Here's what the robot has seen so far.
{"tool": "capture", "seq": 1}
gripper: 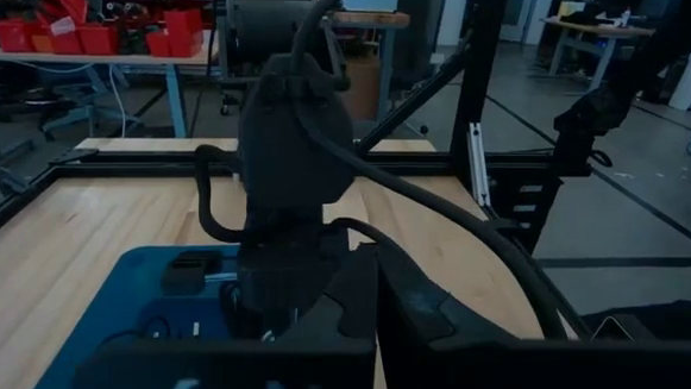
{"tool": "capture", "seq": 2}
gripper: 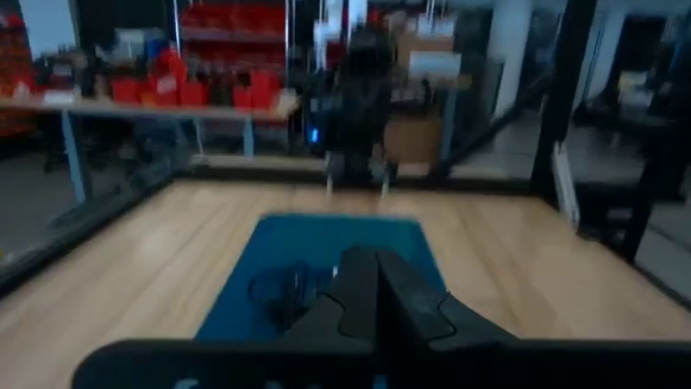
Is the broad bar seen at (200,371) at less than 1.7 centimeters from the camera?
No
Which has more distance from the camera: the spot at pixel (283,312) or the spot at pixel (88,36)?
The spot at pixel (88,36)
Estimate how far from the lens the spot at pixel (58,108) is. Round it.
221 centimeters
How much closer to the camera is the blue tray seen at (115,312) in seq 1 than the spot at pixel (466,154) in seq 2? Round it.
39 centimeters
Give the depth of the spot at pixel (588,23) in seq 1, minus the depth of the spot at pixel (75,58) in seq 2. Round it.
260 centimeters
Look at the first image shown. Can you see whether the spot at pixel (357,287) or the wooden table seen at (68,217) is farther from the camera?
The wooden table seen at (68,217)
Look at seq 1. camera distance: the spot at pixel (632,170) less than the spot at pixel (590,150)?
No
